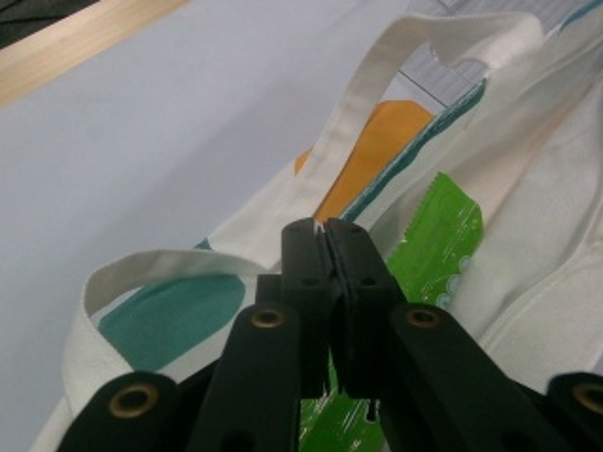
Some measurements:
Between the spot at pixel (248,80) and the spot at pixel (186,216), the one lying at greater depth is the spot at pixel (248,80).
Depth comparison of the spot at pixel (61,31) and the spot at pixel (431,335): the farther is the spot at pixel (61,31).
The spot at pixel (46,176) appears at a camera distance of 27.8cm.
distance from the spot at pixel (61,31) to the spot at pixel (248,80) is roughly 17.8cm
